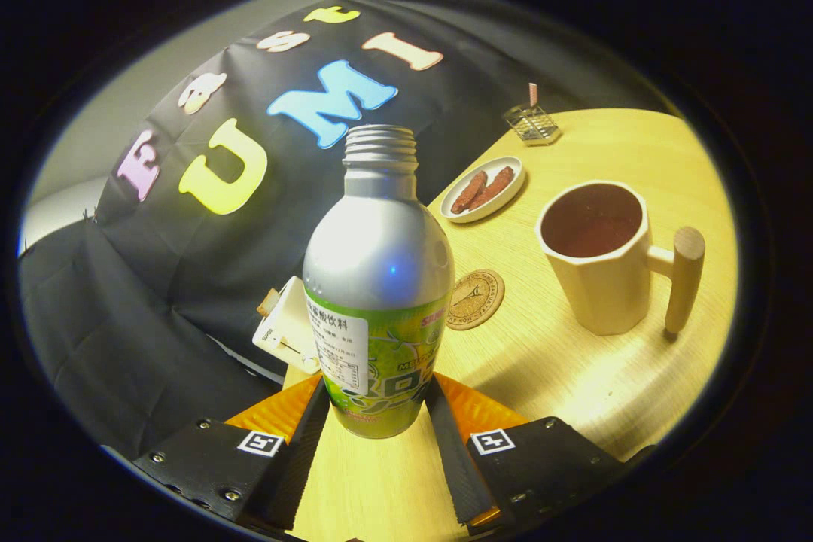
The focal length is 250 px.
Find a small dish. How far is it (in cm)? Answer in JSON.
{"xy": [494, 166], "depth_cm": 47.3}
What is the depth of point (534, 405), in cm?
15.3
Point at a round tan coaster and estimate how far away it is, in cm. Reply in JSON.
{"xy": [480, 287], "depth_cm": 30.2}
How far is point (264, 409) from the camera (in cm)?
9.4
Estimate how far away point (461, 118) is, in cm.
59.8
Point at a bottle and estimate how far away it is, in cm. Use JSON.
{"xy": [376, 269], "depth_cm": 7.7}
